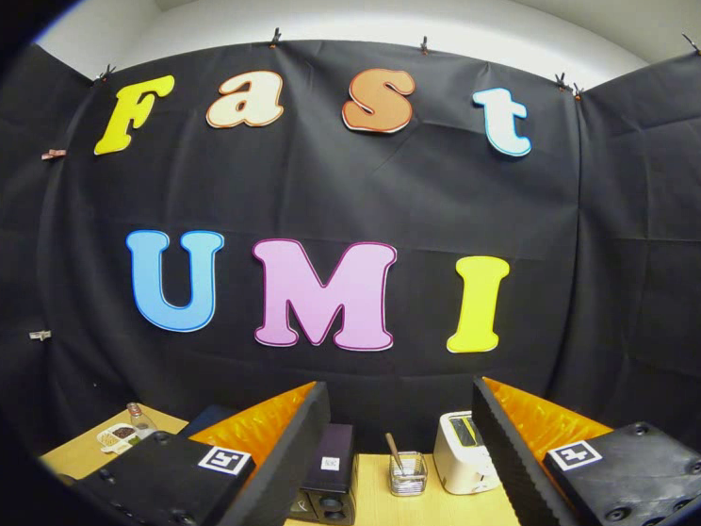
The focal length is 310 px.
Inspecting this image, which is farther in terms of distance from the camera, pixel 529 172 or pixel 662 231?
pixel 529 172

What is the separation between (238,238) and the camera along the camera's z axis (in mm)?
753

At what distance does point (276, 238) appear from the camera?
2.480 ft

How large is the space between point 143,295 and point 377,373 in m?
0.715

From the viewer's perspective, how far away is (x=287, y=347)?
0.768m

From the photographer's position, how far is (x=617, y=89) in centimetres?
56.2

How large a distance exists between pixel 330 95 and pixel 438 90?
1.031ft

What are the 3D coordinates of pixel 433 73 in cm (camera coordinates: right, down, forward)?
(22.2, -65.7, 73.7)

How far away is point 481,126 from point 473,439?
0.922 metres

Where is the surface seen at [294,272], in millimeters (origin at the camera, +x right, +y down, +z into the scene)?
(-140, 28, 759)

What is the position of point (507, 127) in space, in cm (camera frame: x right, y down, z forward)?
(44.9, -46.8, 74.9)

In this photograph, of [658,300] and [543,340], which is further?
[543,340]

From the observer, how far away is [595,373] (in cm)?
65.6

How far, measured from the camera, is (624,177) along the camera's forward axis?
61.3 centimetres

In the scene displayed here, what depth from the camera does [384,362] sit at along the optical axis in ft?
2.542

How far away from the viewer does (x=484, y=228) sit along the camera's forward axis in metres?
0.769

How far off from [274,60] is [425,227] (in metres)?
0.740

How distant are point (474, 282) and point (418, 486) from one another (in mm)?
610

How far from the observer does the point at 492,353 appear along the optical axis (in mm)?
784

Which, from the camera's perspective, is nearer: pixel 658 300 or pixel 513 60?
pixel 658 300

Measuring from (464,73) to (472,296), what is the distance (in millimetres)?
784
